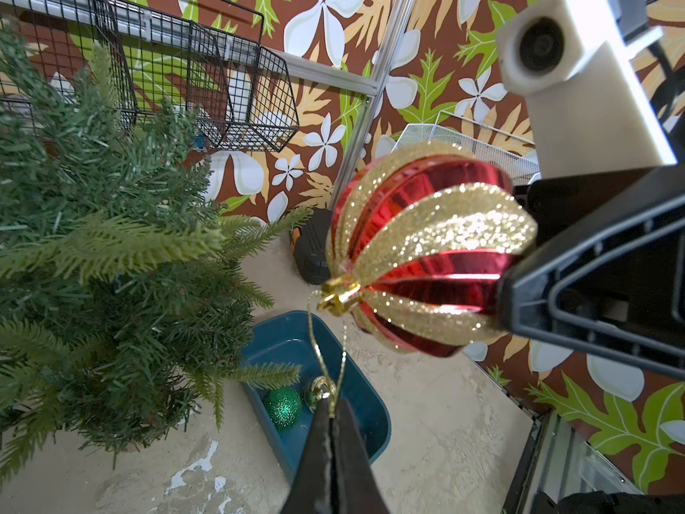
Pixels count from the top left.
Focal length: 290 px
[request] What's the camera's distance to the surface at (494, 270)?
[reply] Around 3.3in.
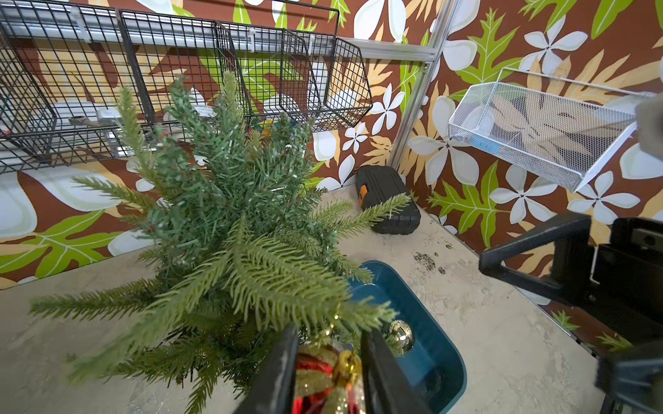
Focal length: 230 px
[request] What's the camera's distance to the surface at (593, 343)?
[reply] Around 21.4in.
